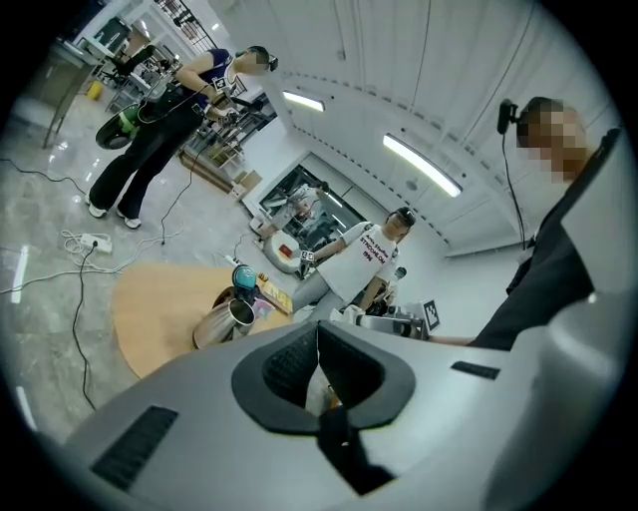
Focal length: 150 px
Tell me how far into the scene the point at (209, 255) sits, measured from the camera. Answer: 54.8 inches
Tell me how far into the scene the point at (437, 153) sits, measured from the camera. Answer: 56.7 inches
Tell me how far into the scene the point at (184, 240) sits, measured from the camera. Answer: 47.6 inches
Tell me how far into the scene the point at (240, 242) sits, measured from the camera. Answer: 87.4 inches
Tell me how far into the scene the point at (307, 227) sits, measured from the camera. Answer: 140.1 inches
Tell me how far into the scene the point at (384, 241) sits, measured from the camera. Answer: 40.4 inches
